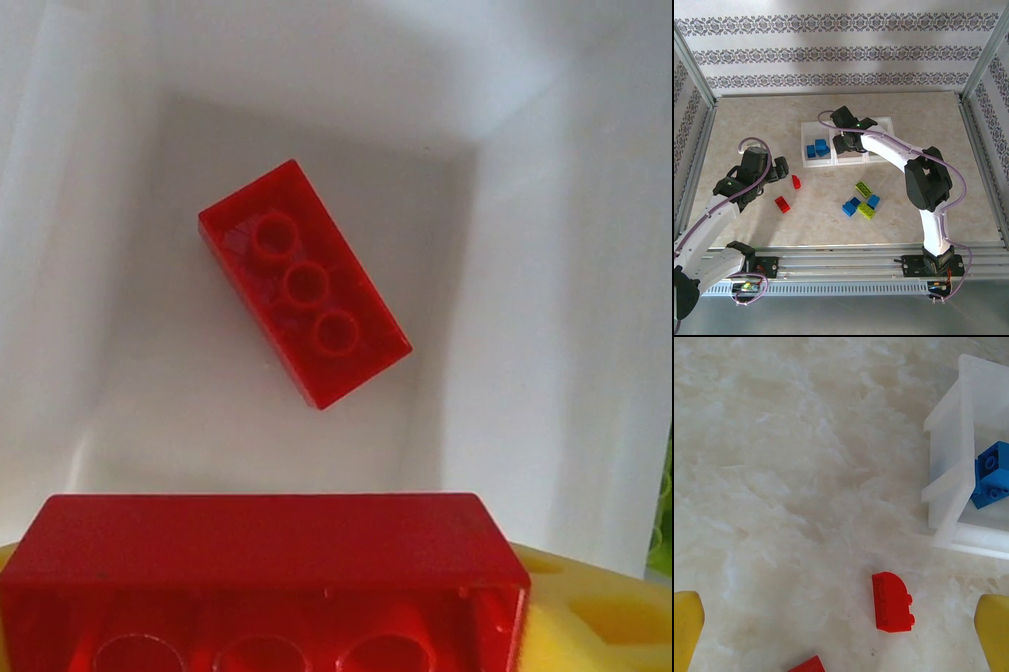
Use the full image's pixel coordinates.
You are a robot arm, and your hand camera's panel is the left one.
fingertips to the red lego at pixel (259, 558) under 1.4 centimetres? No
